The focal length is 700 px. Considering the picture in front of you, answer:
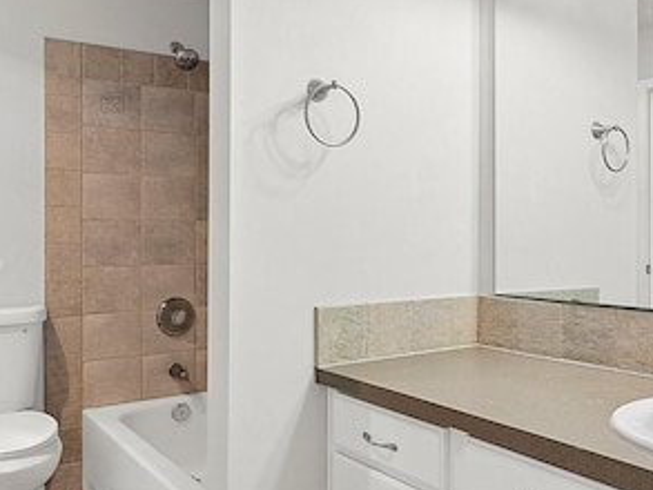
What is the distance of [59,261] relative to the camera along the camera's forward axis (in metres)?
3.03

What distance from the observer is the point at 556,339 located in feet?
6.46

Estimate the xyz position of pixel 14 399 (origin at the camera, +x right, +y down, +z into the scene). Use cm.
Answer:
(-122, 61, 278)

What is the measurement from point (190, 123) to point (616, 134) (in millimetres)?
2073

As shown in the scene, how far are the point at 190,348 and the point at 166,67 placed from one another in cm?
133

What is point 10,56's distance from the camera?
115 inches

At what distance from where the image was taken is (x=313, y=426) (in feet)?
6.08

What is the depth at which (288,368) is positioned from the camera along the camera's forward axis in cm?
181

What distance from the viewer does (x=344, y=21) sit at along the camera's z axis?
193cm

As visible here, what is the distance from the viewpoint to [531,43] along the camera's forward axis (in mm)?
2090

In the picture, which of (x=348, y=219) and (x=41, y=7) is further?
(x=41, y=7)

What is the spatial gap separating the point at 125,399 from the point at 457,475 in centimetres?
215

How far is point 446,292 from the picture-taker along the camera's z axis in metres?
2.14

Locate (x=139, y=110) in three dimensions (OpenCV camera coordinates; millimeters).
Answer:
(-846, -610, 3233)

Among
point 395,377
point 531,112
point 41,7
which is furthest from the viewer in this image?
point 41,7

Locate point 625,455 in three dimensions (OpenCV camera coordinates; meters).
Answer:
(0.49, 0.34, 1.11)

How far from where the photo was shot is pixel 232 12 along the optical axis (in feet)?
5.72

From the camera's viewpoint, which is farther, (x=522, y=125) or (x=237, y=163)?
(x=522, y=125)

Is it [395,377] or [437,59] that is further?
[437,59]

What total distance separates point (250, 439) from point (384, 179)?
803mm

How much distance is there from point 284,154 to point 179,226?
1.66 metres

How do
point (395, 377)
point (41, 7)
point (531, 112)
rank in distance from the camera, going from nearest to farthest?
1. point (395, 377)
2. point (531, 112)
3. point (41, 7)

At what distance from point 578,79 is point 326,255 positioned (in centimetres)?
90
